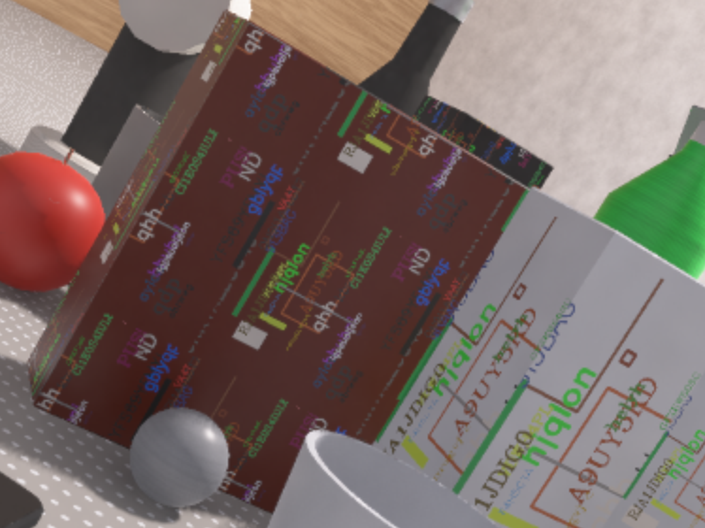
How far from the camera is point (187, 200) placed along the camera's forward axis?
574mm

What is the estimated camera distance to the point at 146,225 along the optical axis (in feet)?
1.88

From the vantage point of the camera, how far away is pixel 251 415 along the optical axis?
2.006ft

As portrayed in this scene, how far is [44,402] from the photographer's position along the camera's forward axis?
581 mm

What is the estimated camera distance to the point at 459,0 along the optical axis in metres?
0.95

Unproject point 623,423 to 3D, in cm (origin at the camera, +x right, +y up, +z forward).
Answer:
(10.0, -5.9, 48.5)

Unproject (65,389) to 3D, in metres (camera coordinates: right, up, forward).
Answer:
(-0.131, -0.057, 0.582)

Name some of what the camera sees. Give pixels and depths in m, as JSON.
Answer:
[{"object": "ball", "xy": [180, 457], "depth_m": 0.537}, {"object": "box", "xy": [270, 263], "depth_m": 0.593}]

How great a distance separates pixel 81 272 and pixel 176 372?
7.1 cm

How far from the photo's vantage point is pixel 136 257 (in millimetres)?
574

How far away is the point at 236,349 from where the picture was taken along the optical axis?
60.0cm

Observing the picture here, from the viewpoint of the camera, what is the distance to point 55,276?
0.73m
